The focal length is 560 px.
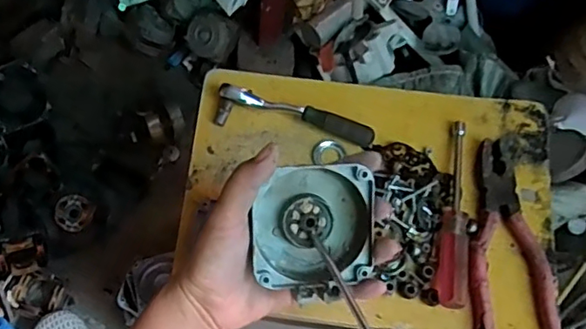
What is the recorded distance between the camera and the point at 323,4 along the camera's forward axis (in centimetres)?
98.8

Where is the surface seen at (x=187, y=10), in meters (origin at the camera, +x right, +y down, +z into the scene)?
(-0.196, -0.281, 1.018)

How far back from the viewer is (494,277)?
0.523m

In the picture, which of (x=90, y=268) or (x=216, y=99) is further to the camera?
(x=90, y=268)

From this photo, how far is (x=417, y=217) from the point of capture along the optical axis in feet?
1.719

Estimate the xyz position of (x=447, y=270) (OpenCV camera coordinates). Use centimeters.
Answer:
(12.6, 9.0, 49.6)

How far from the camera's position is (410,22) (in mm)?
1087

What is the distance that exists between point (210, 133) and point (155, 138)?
44.1 cm

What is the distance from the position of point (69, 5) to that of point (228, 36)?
29.8cm

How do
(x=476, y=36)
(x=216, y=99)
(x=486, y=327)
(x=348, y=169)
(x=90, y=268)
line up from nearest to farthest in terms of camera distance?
(x=348, y=169)
(x=486, y=327)
(x=216, y=99)
(x=90, y=268)
(x=476, y=36)

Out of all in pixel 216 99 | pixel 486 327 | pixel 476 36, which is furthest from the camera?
pixel 476 36

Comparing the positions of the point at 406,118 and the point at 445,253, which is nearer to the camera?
the point at 445,253

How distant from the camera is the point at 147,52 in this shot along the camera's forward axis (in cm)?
102.4

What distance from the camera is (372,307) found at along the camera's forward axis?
1.657ft

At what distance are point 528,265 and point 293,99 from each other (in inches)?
10.09

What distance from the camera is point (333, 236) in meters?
0.405

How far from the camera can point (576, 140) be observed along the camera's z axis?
0.931 meters

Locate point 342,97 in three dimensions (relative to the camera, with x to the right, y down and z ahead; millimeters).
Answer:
(45, -65, 566)

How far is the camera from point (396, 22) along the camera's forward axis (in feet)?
3.264

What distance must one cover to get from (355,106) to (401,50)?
0.586m

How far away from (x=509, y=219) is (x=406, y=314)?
0.419 ft

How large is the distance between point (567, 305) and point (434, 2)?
0.555m

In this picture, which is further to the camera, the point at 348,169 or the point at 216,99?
the point at 216,99
